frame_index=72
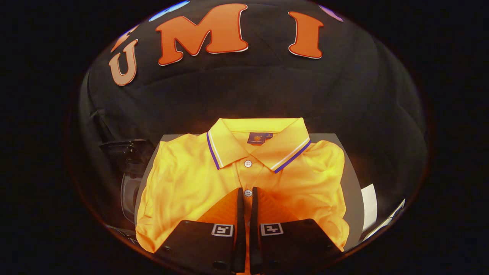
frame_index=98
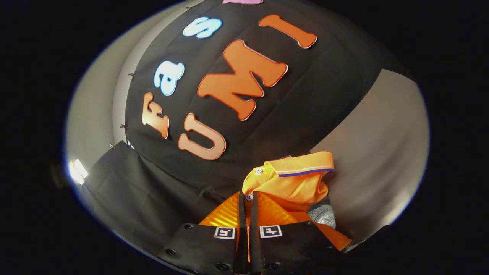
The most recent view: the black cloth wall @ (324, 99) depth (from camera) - 50.6 cm
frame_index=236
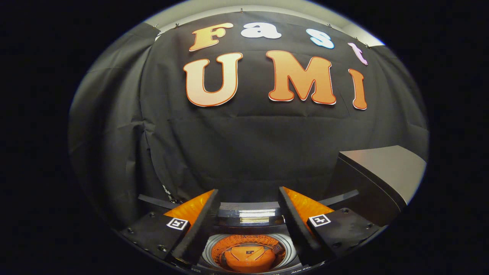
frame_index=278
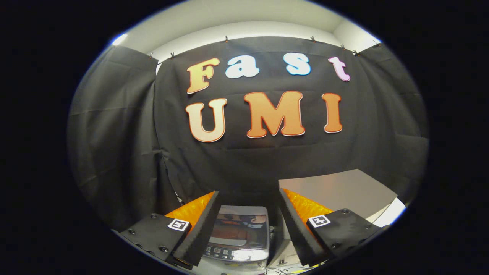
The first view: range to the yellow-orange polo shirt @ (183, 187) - 15.0 cm
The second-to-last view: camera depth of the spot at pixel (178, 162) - 71.4 cm
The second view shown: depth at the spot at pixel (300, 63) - 41.3 cm
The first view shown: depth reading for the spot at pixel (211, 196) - 14.1 cm
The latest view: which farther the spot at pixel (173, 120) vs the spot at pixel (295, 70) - The spot at pixel (173, 120)
